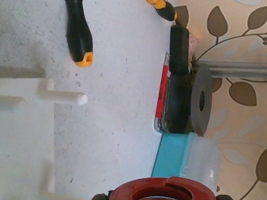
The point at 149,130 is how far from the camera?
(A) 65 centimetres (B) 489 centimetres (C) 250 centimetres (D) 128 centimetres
A
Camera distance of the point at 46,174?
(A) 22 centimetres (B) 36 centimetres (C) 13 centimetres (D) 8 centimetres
B
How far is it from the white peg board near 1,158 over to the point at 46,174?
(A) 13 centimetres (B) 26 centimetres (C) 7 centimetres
C
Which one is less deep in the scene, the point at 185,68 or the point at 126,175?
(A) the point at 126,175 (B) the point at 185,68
A
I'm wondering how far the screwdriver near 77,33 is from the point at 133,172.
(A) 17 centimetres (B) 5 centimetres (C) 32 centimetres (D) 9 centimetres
C
